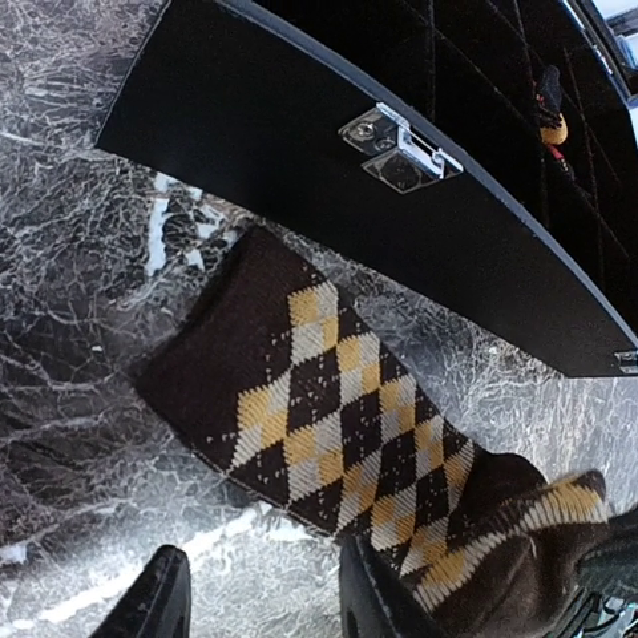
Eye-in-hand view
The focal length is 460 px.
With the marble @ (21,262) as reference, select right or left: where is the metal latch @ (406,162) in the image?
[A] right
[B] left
[A]
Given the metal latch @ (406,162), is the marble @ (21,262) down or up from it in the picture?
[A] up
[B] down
[B]
